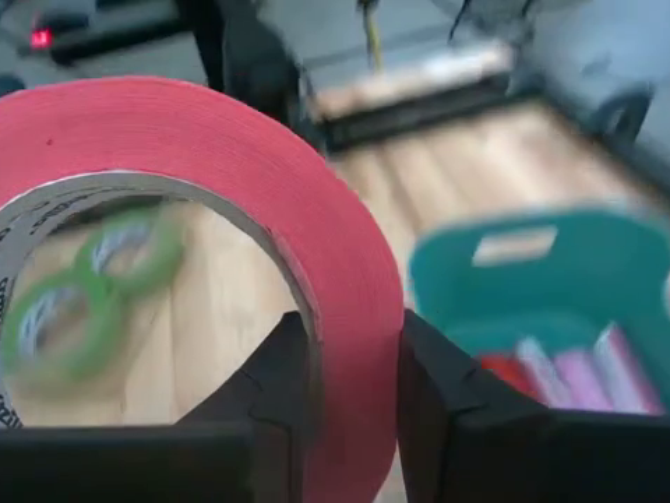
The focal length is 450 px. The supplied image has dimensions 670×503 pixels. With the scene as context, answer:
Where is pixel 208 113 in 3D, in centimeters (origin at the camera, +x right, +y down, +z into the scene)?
(-2.5, -2.7, 8.8)

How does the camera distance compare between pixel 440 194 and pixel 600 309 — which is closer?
pixel 600 309

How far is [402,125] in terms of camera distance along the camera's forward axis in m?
0.63

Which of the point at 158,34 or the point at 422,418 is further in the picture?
the point at 158,34

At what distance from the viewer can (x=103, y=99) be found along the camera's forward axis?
0.276ft

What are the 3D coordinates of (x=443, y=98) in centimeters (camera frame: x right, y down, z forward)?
(15.2, -21.8, 65.7)

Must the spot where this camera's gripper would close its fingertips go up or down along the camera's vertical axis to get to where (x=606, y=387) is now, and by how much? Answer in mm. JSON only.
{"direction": "down", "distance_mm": 79}

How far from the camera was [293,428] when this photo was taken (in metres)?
0.06

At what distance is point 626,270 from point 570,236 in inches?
1.77

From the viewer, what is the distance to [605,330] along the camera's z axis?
376 mm

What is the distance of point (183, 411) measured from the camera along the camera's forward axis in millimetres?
391

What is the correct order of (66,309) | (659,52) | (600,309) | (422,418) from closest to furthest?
(422,418), (600,309), (66,309), (659,52)

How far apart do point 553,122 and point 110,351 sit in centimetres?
60.1

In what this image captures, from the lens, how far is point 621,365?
35.0 centimetres

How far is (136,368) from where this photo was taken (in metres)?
0.43

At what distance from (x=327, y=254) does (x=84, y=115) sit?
0.06 metres

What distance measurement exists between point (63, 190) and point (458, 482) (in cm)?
8.6

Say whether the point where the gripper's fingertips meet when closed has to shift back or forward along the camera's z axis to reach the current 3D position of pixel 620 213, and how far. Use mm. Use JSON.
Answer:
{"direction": "forward", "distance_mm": 225}

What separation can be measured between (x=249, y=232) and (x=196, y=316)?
0.40 meters

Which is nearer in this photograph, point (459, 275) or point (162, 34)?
point (459, 275)

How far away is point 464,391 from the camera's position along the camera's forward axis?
0.226 feet

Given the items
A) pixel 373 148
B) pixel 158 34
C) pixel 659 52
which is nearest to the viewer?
pixel 373 148

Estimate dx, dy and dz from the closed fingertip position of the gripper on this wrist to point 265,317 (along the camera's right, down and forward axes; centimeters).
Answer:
(-7.2, 4.7, 34.1)

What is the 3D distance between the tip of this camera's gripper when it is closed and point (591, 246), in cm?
31.6

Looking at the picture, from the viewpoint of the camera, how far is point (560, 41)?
254.3cm

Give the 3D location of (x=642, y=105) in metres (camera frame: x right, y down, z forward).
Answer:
(0.373, -0.178, 0.577)

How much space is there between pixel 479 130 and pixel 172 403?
1.652 feet
